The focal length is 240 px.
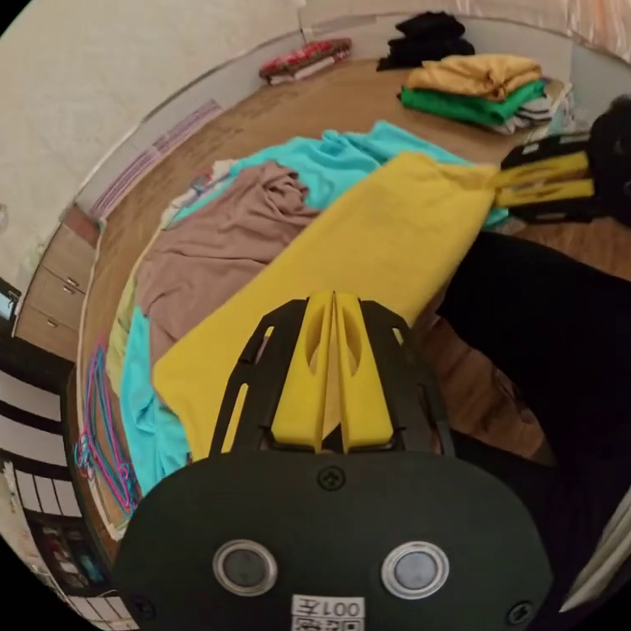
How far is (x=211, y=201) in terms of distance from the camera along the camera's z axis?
55.8cm

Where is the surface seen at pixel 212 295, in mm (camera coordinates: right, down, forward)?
(-177, -32, 386)

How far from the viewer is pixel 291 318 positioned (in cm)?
10.4

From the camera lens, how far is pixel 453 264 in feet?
0.748

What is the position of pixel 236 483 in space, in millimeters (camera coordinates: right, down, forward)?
(-20, 41, 48)

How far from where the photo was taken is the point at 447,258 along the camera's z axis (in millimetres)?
226

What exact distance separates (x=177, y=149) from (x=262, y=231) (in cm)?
174.5

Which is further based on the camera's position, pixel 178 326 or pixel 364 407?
pixel 178 326

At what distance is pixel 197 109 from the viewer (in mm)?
1277

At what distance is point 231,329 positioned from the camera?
0.925 ft

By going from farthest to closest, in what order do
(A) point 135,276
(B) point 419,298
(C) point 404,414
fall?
(A) point 135,276 → (B) point 419,298 → (C) point 404,414

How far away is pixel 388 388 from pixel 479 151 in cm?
57.8

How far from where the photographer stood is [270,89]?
1.240m

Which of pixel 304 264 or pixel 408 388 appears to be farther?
pixel 304 264

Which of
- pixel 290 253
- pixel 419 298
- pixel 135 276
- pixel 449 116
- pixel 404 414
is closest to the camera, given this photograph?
pixel 404 414

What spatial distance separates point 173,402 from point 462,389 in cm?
86.1

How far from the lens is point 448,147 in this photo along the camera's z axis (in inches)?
15.46

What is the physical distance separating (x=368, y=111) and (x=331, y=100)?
11.29 inches

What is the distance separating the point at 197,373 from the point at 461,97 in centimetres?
80.0

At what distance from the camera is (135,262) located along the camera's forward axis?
717 millimetres

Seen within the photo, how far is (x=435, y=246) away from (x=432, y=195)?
8.5 cm

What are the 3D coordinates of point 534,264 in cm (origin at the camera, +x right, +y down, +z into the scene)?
(25.4, -5.5, 19.6)

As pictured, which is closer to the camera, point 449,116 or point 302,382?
point 302,382
